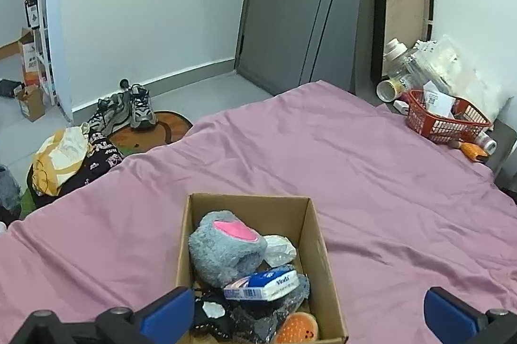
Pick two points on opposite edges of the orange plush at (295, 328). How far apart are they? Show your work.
Actual size ≈ 4.1 cm
Endpoints: (280, 328), (319, 328)
Apparent size = 319 - 280 = 39 px
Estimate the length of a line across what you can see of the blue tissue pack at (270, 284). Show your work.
Actual size ≈ 8.4 cm
Endpoints: (225, 297), (299, 277)
Apparent size = √((299 - 225)² + (297 - 277)²) = 77 px
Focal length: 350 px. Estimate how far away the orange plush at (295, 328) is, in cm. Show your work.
Depth = focal length · actual size / apparent size = 350 · 4.1 / 39 = 36.8 cm
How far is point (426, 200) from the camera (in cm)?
59.3
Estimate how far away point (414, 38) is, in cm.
101.0
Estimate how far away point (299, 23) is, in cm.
136.8
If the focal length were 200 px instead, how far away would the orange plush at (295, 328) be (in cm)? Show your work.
Depth = focal length · actual size / apparent size = 200 · 4.1 / 39 = 21.0 cm
